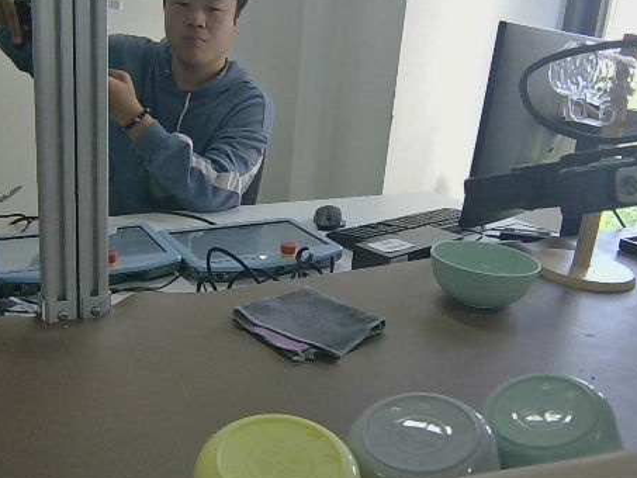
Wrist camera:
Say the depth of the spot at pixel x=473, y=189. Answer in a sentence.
In camera coordinates, the spot at pixel x=473, y=189 has a depth of 37.0 centimeters.
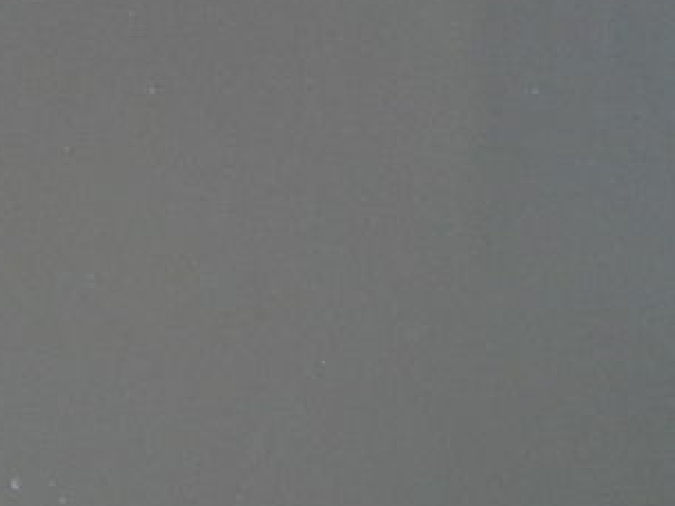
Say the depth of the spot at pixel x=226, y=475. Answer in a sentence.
In camera coordinates, the spot at pixel x=226, y=475 has a depth of 31.1 centimeters.
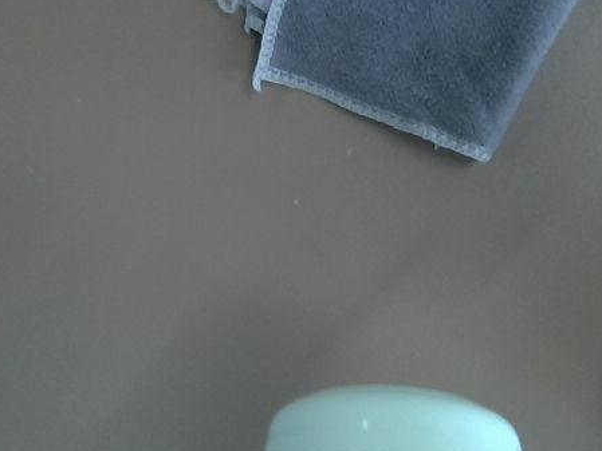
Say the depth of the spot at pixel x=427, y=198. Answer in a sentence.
In camera coordinates, the spot at pixel x=427, y=198 has a depth of 26.7 centimeters.
